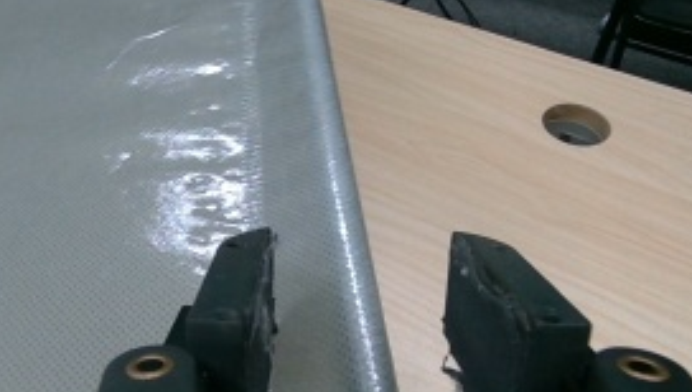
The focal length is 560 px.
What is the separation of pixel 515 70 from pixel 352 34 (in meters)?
0.149

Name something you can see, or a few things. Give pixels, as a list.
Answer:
- rail [347,266]
- mesh [3,189]

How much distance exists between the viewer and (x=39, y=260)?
0.617ft

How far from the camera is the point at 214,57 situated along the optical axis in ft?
0.850

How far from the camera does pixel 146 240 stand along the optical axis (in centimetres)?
19.2

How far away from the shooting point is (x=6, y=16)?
288mm

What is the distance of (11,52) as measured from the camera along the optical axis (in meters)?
0.268

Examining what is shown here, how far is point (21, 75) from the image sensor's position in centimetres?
25.7

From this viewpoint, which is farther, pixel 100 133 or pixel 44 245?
pixel 100 133

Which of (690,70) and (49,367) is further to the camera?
(690,70)

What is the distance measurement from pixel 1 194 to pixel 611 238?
0.343 m

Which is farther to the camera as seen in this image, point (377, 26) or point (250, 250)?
point (377, 26)

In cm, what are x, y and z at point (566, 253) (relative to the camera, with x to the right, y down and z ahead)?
(13.8, 3.7, 35.4)

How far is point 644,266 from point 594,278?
0.034 m

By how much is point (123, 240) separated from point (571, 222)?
0.289 meters

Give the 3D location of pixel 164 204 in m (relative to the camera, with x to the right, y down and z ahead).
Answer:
(-0.068, 0.003, 0.203)

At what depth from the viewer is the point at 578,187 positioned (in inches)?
15.49

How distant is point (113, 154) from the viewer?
0.221 metres
